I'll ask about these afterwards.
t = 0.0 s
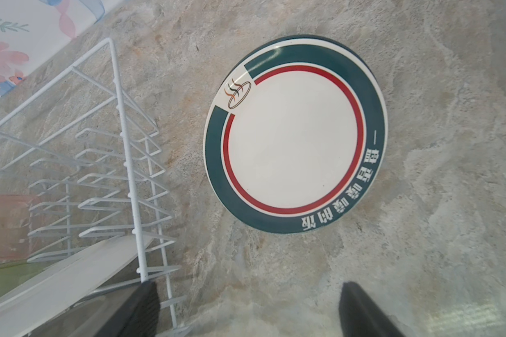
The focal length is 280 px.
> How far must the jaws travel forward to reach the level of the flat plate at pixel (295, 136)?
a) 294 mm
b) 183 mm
b) 183 mm
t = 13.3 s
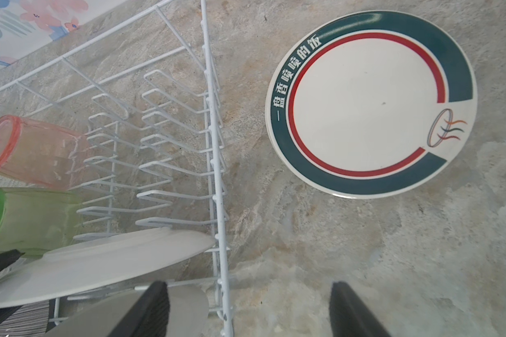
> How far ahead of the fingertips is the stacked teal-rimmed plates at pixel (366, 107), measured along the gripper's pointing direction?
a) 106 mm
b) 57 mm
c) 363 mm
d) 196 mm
d) 196 mm
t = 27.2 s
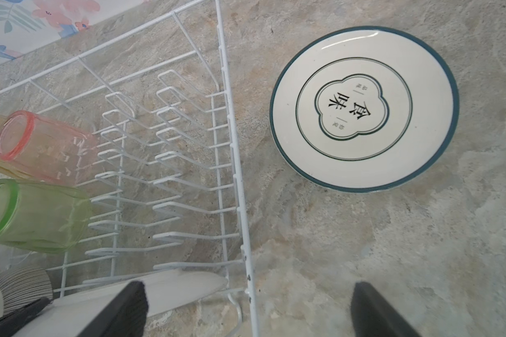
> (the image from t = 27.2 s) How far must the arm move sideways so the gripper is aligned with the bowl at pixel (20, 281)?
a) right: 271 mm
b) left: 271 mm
b) left: 271 mm
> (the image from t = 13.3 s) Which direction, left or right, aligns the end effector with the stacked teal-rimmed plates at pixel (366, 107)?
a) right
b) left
a) right
